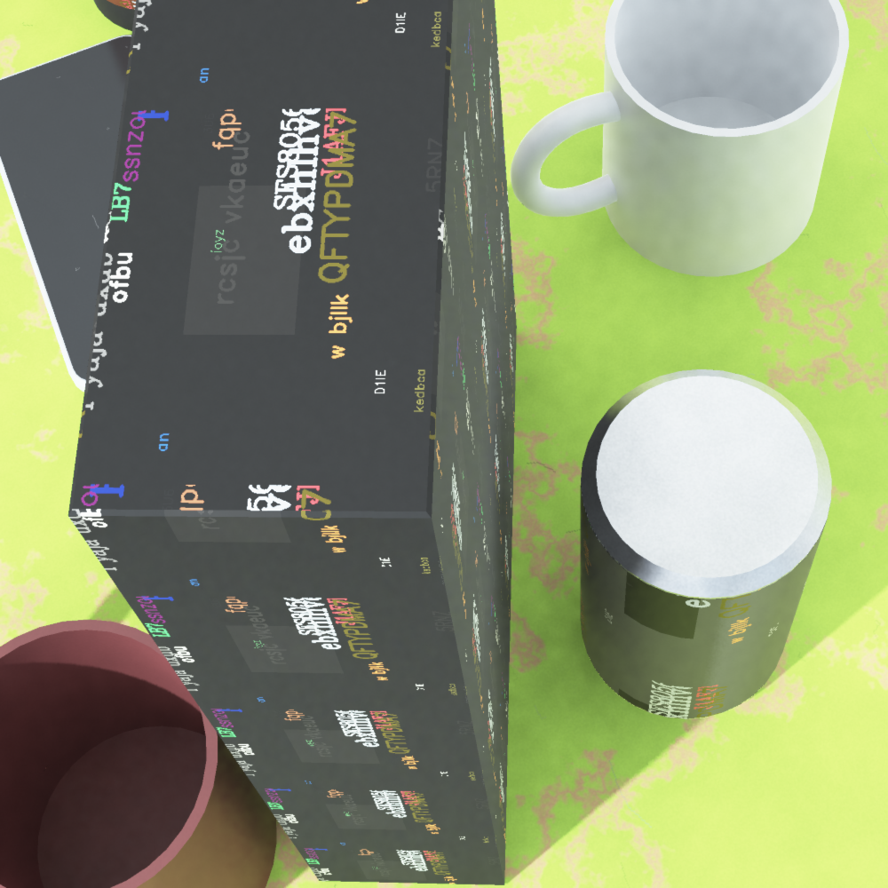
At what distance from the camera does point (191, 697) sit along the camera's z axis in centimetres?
51.6

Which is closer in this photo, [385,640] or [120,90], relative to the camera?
[385,640]

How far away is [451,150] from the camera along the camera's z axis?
31.6cm

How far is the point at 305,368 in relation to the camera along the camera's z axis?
0.289 metres

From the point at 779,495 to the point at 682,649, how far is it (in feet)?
0.195

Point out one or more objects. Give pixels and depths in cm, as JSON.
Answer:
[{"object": "mug", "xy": [693, 170], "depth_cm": 57.5}]

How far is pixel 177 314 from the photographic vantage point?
0.294 m

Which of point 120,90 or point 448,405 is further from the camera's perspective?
point 120,90

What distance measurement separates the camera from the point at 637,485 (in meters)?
0.470

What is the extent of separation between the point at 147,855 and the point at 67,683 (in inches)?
2.80

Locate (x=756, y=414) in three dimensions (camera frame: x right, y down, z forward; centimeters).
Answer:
(8.3, -0.8, 47.6)

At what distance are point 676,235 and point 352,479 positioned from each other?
1.165ft

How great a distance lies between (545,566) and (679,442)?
0.128 meters

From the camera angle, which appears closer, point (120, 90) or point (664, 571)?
point (664, 571)

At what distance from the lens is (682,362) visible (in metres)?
0.620

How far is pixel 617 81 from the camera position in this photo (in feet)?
1.858

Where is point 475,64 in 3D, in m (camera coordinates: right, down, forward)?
(0.007, -0.082, 0.385)

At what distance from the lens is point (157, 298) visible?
296 millimetres
